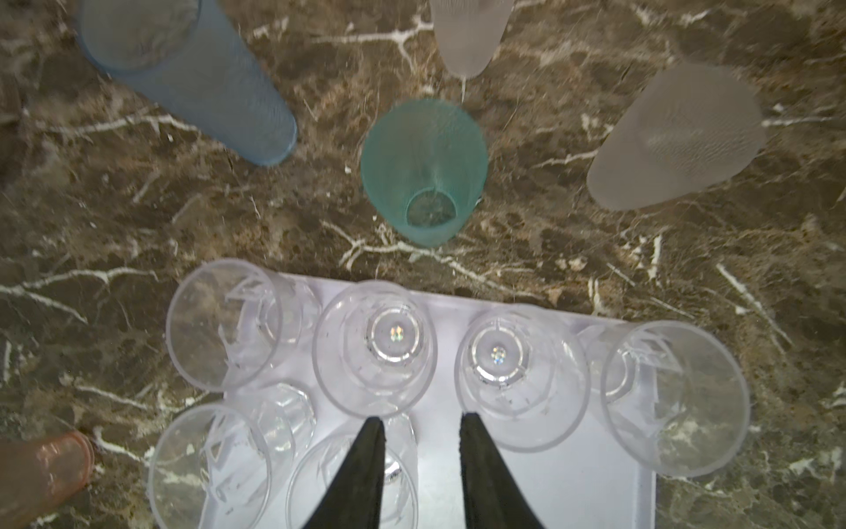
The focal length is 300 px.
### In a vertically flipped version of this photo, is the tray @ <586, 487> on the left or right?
right

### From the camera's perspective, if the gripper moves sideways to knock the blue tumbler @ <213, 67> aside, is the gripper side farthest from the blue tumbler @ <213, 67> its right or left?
right

